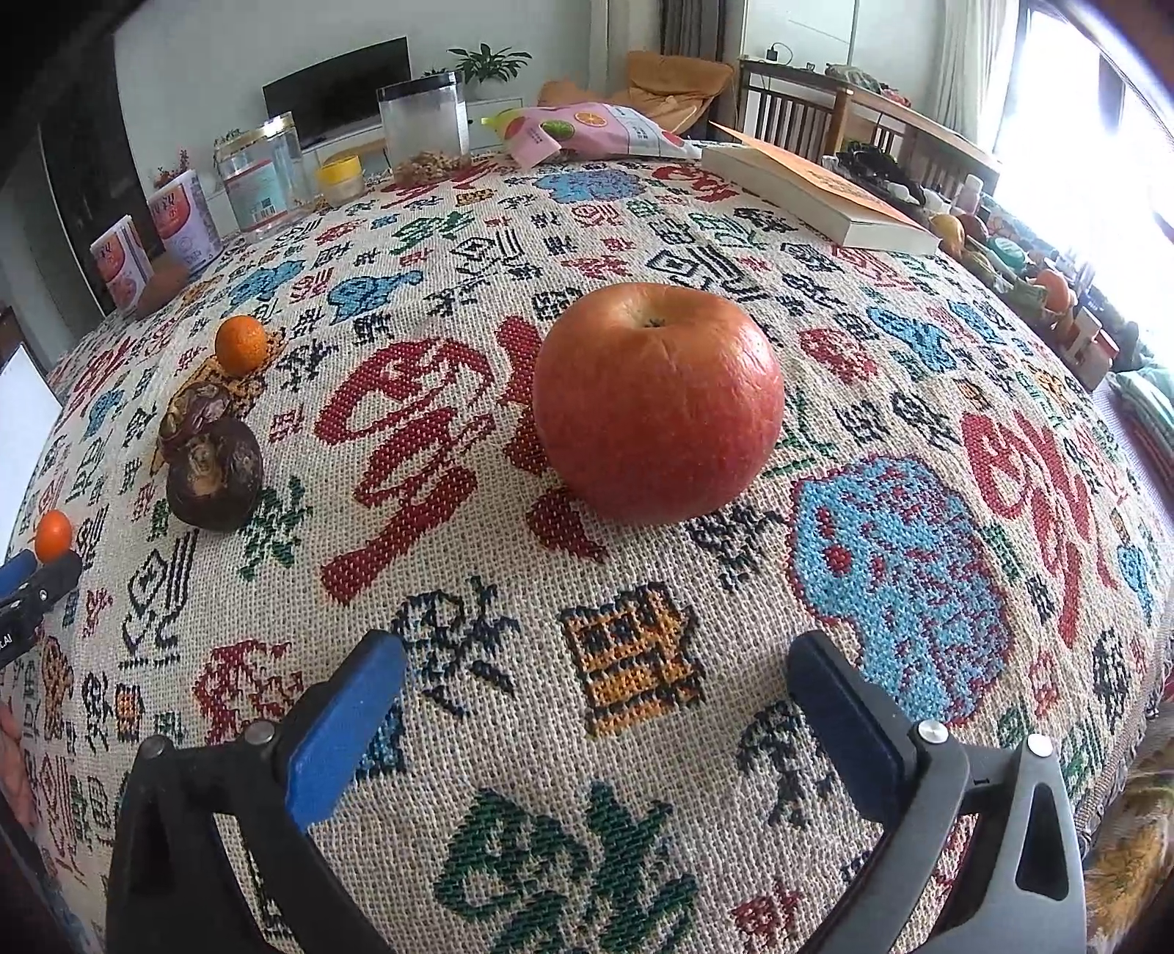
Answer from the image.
Once the picture is rotated 180 degrees, which would have the larger top-origin y pixel value, the apple at (658, 385) or the book at (800, 187)?
The book

Rotate this image 180 degrees: would the apple at (658, 385) then appear lower than the book at (800, 187)?
No

